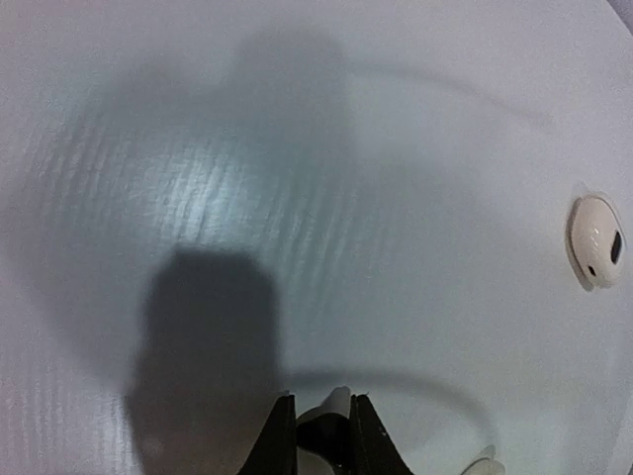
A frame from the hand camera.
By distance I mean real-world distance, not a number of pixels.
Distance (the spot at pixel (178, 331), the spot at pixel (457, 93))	14.0 cm
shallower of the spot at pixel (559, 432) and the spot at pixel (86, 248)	the spot at pixel (86, 248)
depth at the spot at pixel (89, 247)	8.1 cm
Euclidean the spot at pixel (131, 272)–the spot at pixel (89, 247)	1.5 cm
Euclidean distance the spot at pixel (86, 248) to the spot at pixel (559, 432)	25.3 cm
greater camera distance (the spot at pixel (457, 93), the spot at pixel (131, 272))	the spot at pixel (457, 93)
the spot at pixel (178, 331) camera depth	8.8 cm
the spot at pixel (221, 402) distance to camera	9.0 cm
